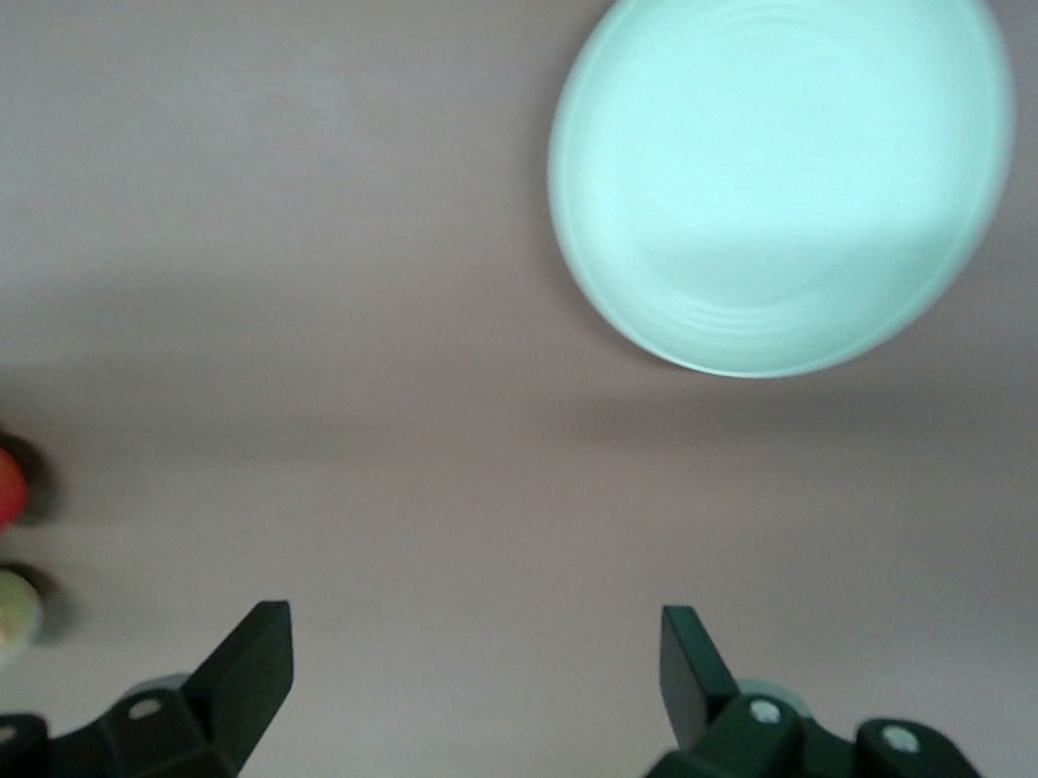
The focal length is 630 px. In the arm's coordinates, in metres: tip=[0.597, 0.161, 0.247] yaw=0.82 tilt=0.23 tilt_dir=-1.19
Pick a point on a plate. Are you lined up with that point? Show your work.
Plate: pixel (776, 170)
Going straight down, the gripper lands at: (540, 363)
Gap right in the image ≈ 0.131 m
Gap up in the image ≈ 0.114 m
Image right, in the arm's axes = (cos(yaw), sin(yaw)) = (cos(0.82), sin(0.82)) = (0.682, 0.731)
Image up, in the arm's axes = (-sin(yaw), cos(yaw)) = (-0.731, 0.682)
Move = gap right · image right + gap up · image up = 0.131 · (0.682, 0.731) + 0.114 · (-0.731, 0.682) = (0.006, 0.174) m
Target = tip + move = (0.597, 0.161) + (0.006, 0.174) = (0.603, 0.335) m
Length of the move = √(0.006² + 0.174²) = 0.174 m
Lined up (within 0.02 m)? 0.174 ≥ 0.02, so no
